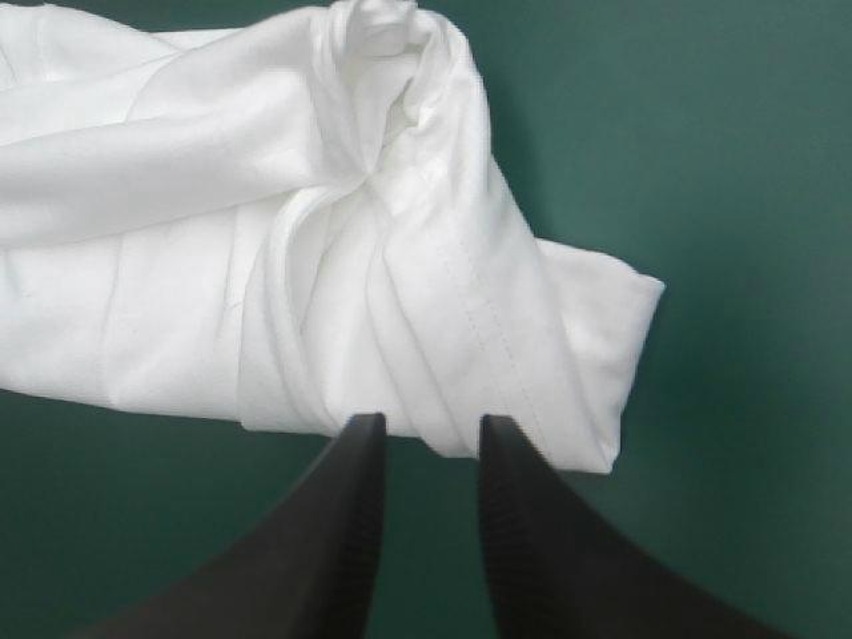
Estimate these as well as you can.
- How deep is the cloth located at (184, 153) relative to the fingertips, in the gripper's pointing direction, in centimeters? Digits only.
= 10
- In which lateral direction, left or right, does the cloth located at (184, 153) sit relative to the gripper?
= left
